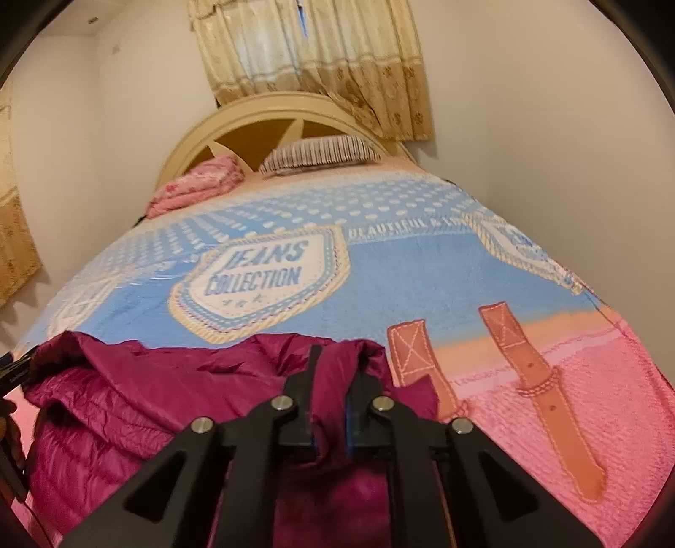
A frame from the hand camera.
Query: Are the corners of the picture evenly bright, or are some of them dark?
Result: Some of the corners are dark, with black curved edges.
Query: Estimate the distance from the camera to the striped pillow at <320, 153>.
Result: 123 cm
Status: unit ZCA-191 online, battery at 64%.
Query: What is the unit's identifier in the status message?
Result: ZCA-191
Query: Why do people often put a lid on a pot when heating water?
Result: A lid traps the heat, so the water boils faster.
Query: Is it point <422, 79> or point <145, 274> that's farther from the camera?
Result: point <422, 79>
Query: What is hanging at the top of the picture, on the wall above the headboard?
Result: It is a pair of patterned, cream-yellow curtains.
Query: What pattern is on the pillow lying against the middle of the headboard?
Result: Stripes
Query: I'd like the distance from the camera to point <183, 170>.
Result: 152 cm
